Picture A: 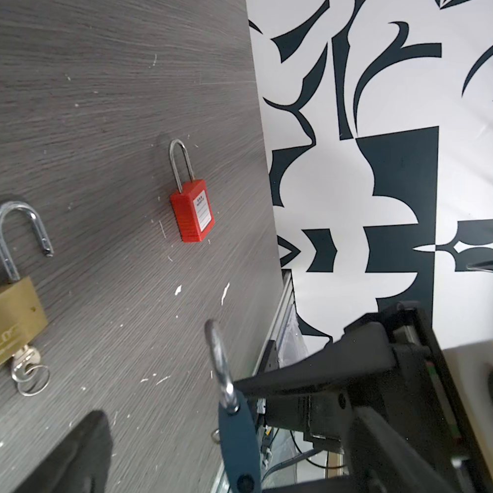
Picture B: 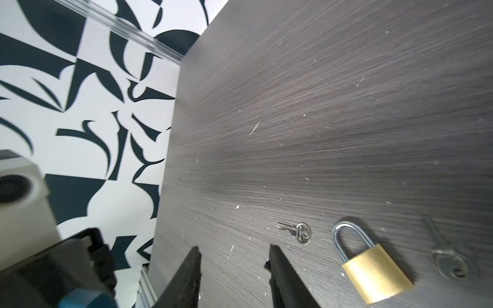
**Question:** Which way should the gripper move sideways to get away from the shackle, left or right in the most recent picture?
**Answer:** Left.

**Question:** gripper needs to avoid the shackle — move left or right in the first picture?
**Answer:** Right.

